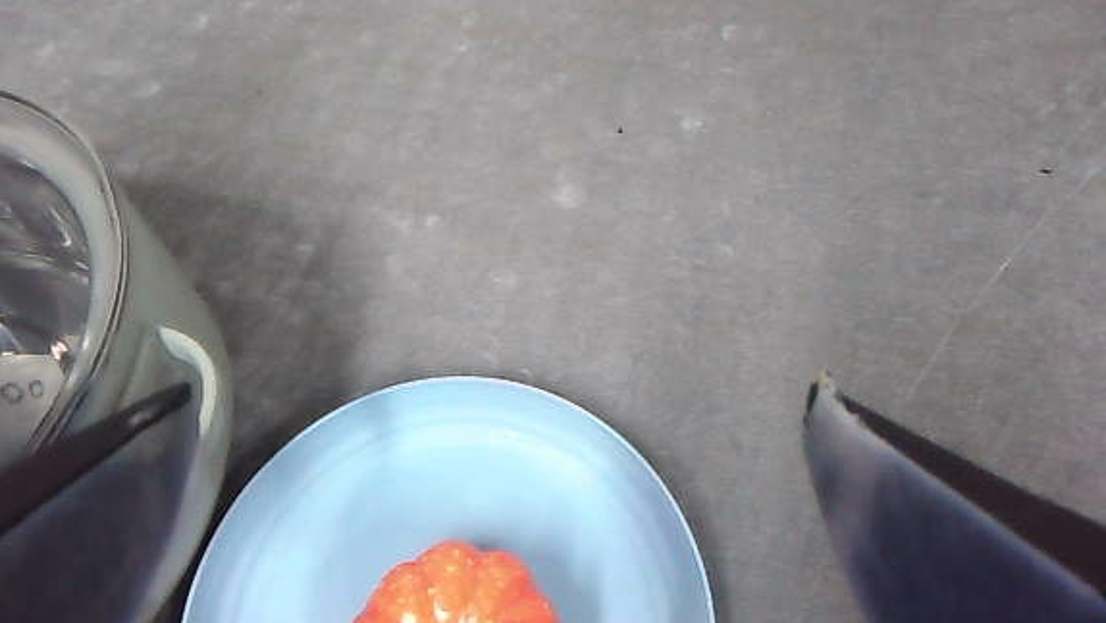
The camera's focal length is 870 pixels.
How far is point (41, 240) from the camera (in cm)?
36.9
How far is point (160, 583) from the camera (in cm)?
32.0
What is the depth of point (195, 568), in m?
0.363
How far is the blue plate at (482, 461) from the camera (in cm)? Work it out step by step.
True span ≈ 19.0 cm
Edge pixels: (212, 541), (692, 541)
Apparent span = 692 - 212 = 480 px
Depth = focal length × true span / apparent span = 870 × 19.0 / 480 = 34.4 cm
